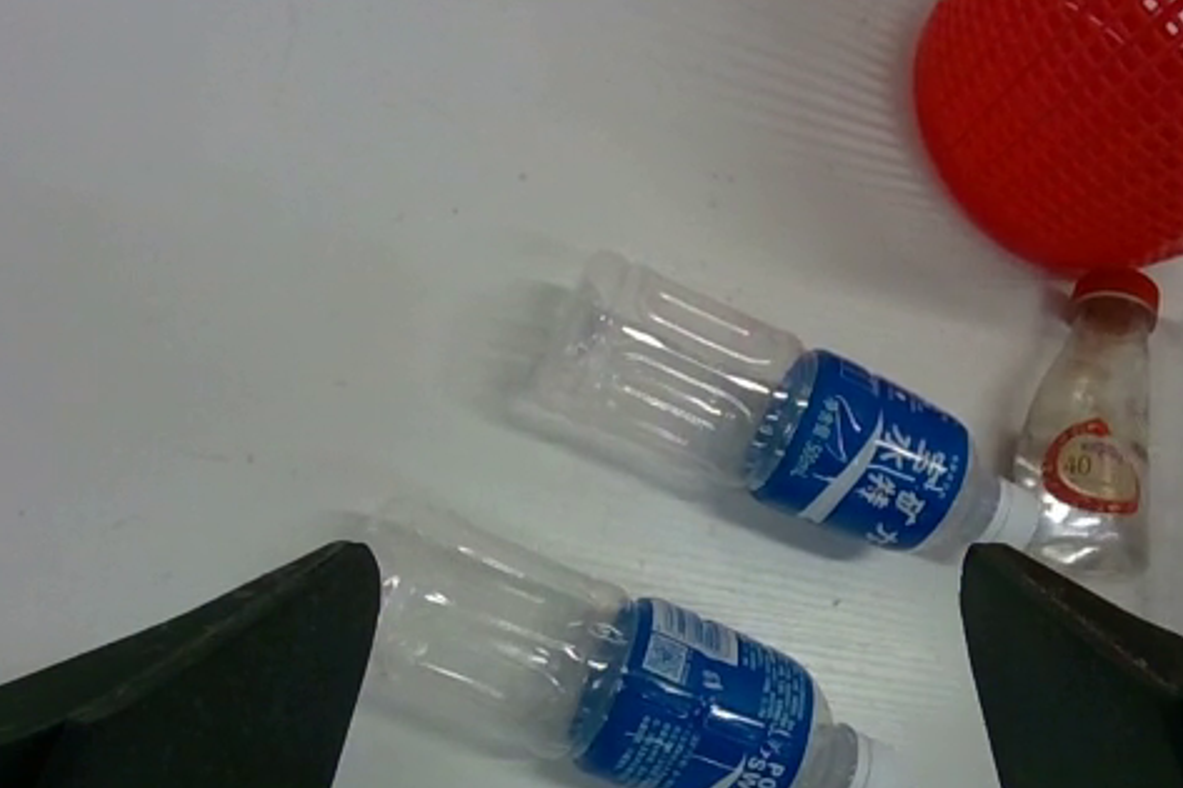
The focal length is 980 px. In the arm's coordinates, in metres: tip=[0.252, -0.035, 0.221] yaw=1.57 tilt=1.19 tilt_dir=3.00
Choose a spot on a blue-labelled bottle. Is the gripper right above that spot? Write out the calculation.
Blue-labelled bottle: at (506, 649)
Where the gripper would land: (491, 668)
Offset right in the image ≈ 0.005 m
Offset up in the image ≈ 0.008 m
Image right, in the arm's axes = (cos(yaw), sin(yaw)) = (cos(1.57), sin(1.57)) = (0.001, 1.000)
Image up, in the arm's axes = (-sin(yaw), cos(yaw)) = (-1.000, 0.001)
Move = offset right × image right + offset up × image up = 0.005 × (0.001, 1.000) + 0.008 × (-1.000, 0.001) = (-0.008, 0.005) m
Target = tip + move = (0.252, -0.035) + (-0.008, 0.005) = (0.244, -0.030) m
Distance to move = √((-0.008)² + 0.005²) = 0.009 m
Lined up (within 0.02 m)? 0.009 < 0.02, so yes
